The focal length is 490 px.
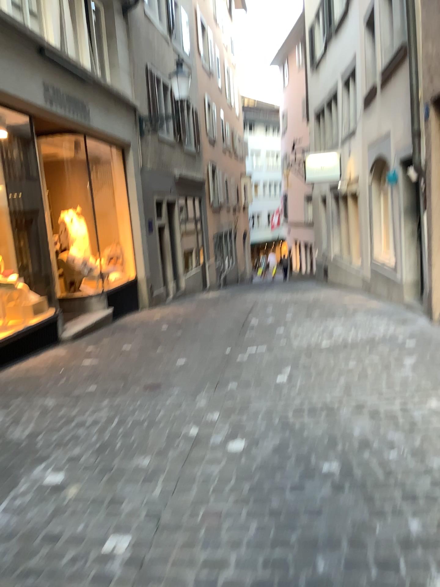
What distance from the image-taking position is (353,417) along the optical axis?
3490mm

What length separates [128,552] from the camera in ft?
7.00

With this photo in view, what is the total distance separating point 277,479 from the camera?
8.84ft

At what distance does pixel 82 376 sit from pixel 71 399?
2.06ft

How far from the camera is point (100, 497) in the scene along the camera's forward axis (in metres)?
2.59

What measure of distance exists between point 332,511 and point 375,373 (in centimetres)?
234

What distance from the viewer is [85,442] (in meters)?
3.32

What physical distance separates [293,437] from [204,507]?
950 mm

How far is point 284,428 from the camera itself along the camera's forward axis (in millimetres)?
3393

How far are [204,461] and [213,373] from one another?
1831 mm

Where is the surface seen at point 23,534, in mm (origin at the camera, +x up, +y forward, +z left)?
(-1153, 2279, 915)

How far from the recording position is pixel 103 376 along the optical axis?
4785 millimetres

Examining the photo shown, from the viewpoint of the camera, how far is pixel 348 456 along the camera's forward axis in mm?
2891

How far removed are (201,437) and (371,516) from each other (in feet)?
4.45

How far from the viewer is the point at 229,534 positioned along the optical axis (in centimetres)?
222

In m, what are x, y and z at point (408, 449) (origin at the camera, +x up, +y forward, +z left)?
(-0.97, 2.91, -1.13)

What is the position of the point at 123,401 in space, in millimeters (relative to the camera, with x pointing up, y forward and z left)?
(-959, 4102, 800)
